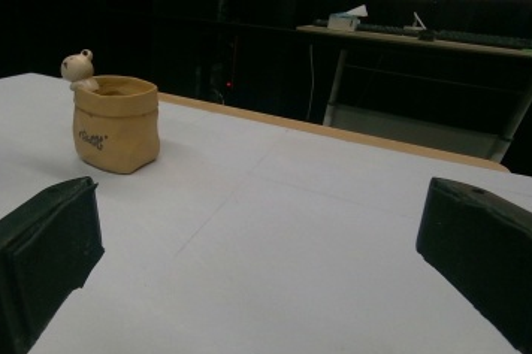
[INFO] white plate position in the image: not in this picture
[INFO] pot position in the image: x=114, y=124
